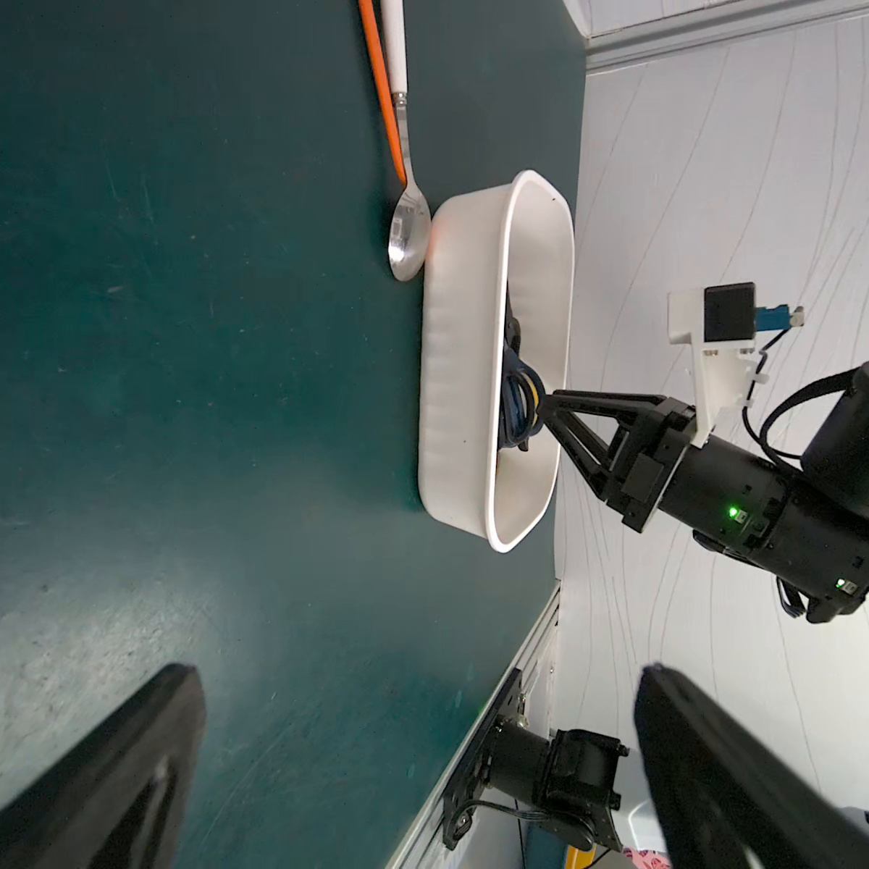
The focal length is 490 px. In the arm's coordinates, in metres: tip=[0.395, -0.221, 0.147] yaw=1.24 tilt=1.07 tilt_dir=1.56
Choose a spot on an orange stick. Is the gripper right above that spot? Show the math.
Orange stick: at (384, 98)
Going straight down, the gripper lands at: (74, 546)
Offset right in the picture ≈ 0.168 m
Offset up in the picture ≈ 0.180 m
Picture right, in the arm's axes = (cos(yaw), sin(yaw)) = (cos(1.24), sin(1.24)) = (0.325, 0.946)
Picture up, in the arm's axes = (-sin(yaw), cos(yaw)) = (-0.946, 0.325)
Move = offset right · picture right + offset up · picture up = 0.168 · (0.325, 0.946) + 0.180 · (-0.946, 0.325) = (-0.116, 0.217) m
Goal = tip + move = (0.395, -0.221) + (-0.116, 0.217) = (0.279, -0.004) m
Distance to move = √((-0.116)² + 0.217²) = 0.246 m
Lined up (within 0.02 m)? 0.246 ≥ 0.02, so no
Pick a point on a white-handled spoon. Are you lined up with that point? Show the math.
White-handled spoon: at (408, 234)
Going straight down, the gripper lands at: (74, 546)
Offset right in the picture ≈ 0.189 m
Offset up in the picture ≈ 0.117 m
Picture right, in the arm's axes = (cos(yaw), sin(yaw)) = (cos(1.24), sin(1.24)) = (0.325, 0.946)
Picture up, in the arm's axes = (-sin(yaw), cos(yaw)) = (-0.946, 0.325)
Move = offset right · picture right + offset up · picture up = 0.189 · (0.325, 0.946) + 0.117 · (-0.946, 0.325) = (-0.049, 0.217) m
Goal = tip + move = (0.395, -0.221) + (-0.049, 0.217) = (0.346, -0.004) m
Distance to move = √((-0.049)² + 0.217²) = 0.222 m
Lined up (within 0.02 m)? 0.222 ≥ 0.02, so no
